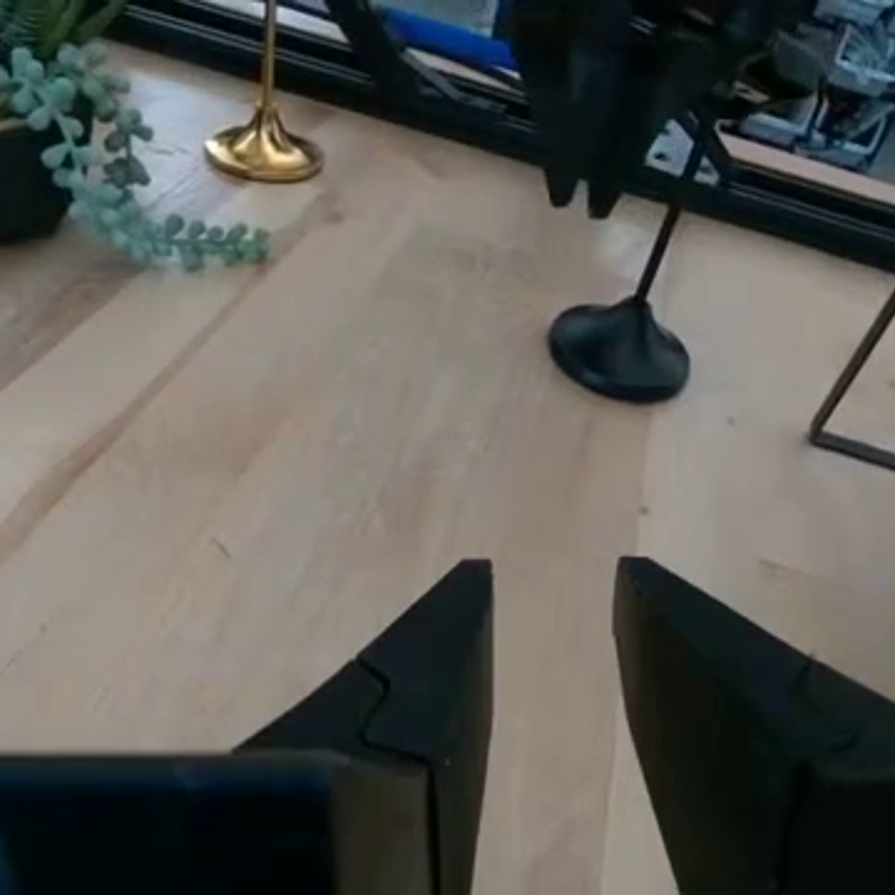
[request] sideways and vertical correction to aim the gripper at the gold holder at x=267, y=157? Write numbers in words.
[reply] left: one hundred twenty-nine millimetres, up: fifty-five millimetres
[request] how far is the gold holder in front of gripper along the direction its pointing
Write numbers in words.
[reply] three hundred ninety-two millimetres
